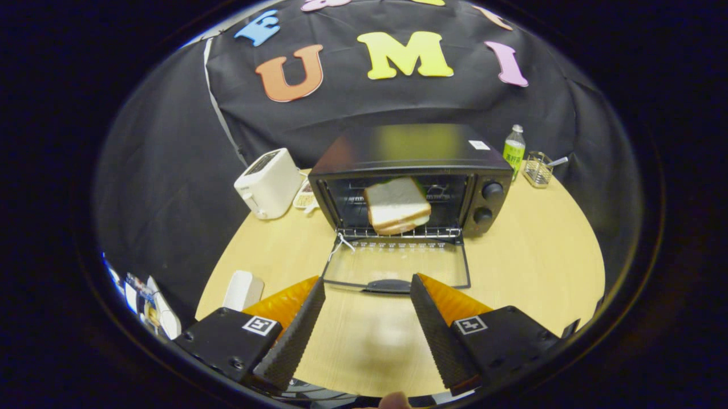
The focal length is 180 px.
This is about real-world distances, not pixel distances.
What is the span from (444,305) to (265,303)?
0.115 m

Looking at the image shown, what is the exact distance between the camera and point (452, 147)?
0.287 m

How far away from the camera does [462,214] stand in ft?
0.997

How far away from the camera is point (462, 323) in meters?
0.061

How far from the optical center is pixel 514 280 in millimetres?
236

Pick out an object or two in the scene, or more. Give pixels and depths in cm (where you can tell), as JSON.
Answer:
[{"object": "toaster oven", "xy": [409, 176]}, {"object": "sandwich", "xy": [397, 205], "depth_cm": 32.9}, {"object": "counter", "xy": [541, 261]}]

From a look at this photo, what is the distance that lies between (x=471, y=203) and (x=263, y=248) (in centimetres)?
51.4

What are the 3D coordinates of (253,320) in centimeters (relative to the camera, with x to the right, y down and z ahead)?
(-5.7, 6.8, 6.1)

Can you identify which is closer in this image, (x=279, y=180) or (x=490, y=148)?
(x=490, y=148)

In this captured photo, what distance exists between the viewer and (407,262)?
339mm

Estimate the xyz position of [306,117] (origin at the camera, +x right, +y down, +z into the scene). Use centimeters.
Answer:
(-24.2, -42.1, 66.0)

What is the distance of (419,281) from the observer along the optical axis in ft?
0.430

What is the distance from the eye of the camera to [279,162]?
1.685 ft

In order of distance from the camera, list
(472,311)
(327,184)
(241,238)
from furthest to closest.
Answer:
(241,238)
(327,184)
(472,311)

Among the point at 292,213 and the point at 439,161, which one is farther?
the point at 292,213

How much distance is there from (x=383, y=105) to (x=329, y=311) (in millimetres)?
757

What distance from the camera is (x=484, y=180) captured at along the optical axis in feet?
0.787

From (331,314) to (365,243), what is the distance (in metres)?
0.193
